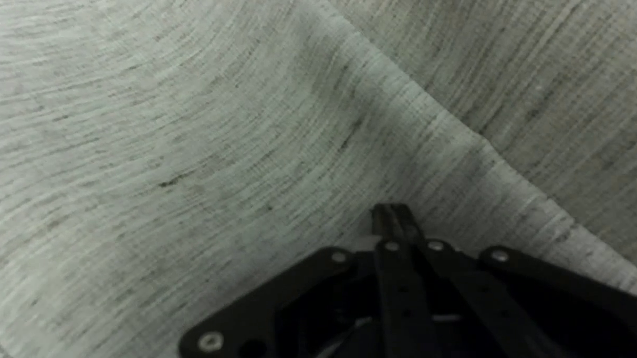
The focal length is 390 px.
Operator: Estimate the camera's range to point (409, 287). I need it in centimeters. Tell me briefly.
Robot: Measured from the camera, point (409, 287) is 9.8 centimeters away.
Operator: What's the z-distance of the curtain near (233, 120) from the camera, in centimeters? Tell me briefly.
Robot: Seen from the camera, the curtain near (233, 120) lies at a depth of 18.2 centimeters.
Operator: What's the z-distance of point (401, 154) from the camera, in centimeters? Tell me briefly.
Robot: The estimated depth of point (401, 154) from the camera is 18.1 centimeters.
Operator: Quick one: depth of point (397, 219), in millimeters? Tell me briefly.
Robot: In this image, the depth of point (397, 219) is roughly 149 millimeters.
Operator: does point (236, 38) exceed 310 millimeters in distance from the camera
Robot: No
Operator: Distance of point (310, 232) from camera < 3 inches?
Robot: No
